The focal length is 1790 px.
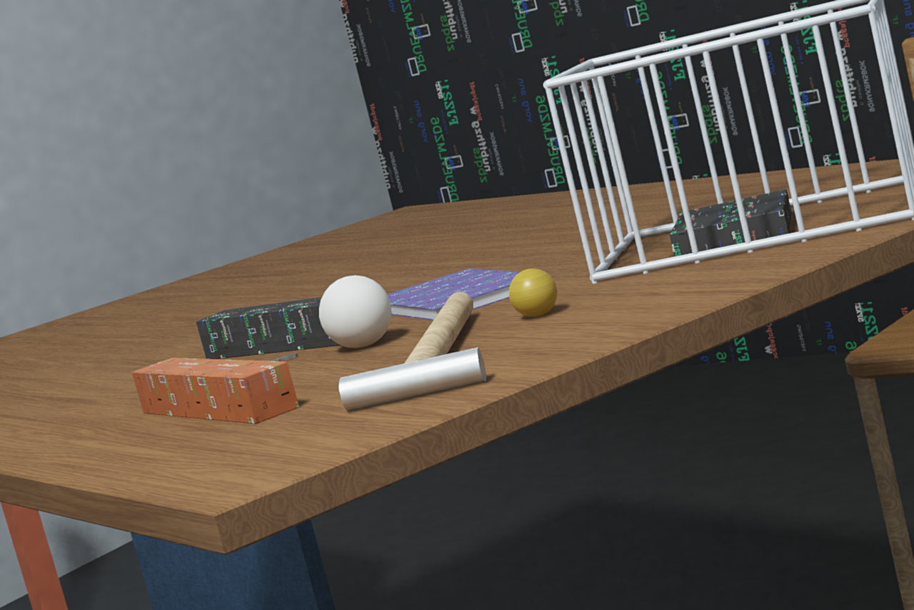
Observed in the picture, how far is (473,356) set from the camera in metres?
1.357

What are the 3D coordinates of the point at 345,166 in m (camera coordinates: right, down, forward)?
(-0.318, -0.396, 5.140)

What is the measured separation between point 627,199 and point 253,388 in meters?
0.425

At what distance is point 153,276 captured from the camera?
14.949 ft

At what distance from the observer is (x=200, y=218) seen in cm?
469.4

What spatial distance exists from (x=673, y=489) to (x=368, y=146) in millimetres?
1866

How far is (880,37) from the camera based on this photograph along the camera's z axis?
161.6cm

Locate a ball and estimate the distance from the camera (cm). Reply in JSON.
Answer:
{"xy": [355, 311], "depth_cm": 161.6}

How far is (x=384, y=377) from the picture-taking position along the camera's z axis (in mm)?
1368

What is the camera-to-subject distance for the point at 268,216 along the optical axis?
488.4 centimetres

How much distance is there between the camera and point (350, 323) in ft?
5.307

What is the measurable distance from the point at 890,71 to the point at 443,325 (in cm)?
50.2

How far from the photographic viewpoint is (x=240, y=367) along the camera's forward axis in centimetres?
147.0

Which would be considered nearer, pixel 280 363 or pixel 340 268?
pixel 280 363

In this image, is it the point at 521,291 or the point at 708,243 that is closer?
the point at 521,291

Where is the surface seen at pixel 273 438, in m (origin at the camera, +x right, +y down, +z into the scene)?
(-0.139, 0.101, 1.356)

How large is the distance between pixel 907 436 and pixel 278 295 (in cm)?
191.7

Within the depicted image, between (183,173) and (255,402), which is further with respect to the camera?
(183,173)
